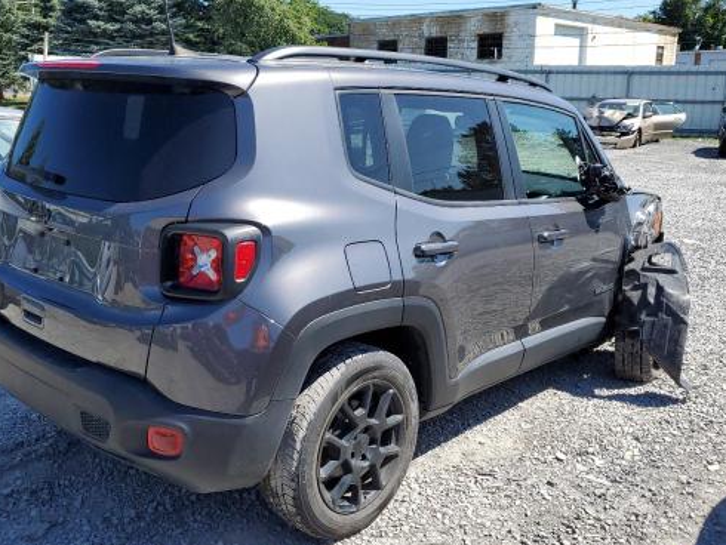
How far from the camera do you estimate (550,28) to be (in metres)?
37.9

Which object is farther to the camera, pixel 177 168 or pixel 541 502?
pixel 541 502

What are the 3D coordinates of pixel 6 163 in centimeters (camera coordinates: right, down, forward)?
(-159, -49, 323)

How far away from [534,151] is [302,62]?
1592 mm

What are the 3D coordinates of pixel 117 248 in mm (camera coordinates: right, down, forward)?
(-851, -85, 2518)

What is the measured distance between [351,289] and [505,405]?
2.04m

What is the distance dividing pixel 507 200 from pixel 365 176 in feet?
3.23

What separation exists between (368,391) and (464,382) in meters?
0.63

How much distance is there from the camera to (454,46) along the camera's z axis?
39.7 metres

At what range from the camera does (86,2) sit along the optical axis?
33651mm

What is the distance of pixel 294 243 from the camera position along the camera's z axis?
2.51m

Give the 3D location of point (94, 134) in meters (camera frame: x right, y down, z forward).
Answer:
(-1.03, -0.53, 2.78)

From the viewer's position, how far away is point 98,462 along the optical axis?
3470 millimetres

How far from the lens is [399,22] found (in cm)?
4088

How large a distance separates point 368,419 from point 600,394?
7.12ft

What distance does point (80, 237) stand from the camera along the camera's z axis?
265 cm

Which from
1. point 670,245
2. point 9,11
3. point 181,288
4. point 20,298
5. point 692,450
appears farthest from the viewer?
point 9,11

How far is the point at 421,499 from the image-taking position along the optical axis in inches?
130

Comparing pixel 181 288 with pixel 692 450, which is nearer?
pixel 181 288

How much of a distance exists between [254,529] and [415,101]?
1.95 meters

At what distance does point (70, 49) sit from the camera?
34186 millimetres

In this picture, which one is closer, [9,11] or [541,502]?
[541,502]

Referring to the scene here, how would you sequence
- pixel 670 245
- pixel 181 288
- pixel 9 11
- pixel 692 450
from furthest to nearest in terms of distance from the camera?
pixel 9 11, pixel 670 245, pixel 692 450, pixel 181 288
